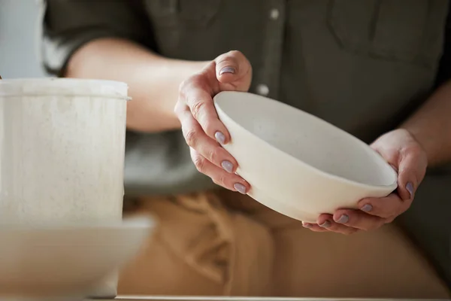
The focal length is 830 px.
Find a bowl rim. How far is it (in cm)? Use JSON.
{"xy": [301, 162], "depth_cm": 66.3}
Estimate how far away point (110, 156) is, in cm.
72.2
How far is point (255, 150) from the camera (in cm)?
67.8
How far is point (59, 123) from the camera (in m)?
0.698
